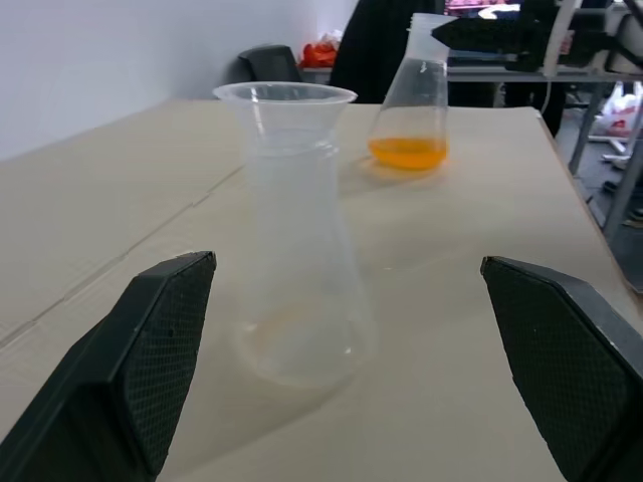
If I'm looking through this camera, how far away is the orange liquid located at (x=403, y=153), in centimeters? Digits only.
44.3
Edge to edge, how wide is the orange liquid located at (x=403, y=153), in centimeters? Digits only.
3.6
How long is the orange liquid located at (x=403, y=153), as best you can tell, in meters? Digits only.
0.084
